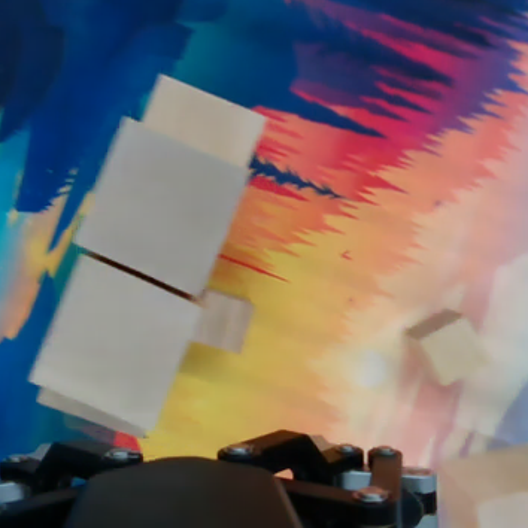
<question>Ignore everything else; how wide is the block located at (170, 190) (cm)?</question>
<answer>5.9</answer>
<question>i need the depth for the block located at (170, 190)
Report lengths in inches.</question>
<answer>11.3</answer>
